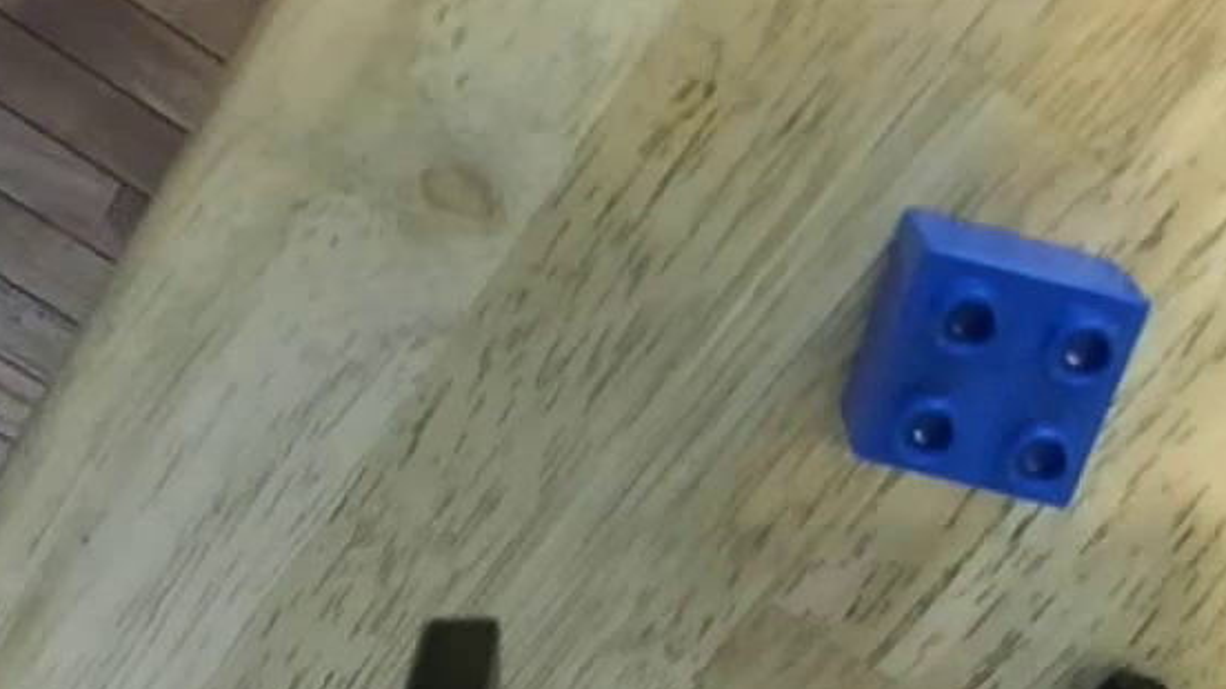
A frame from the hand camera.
[request] Quick check: the blue block at <1009, 312> wider than 9 cm?
[reply] No.
[request] Looking at this photo, what's the depth of the blue block at <1009, 312>?
[reply] 21.5 cm.
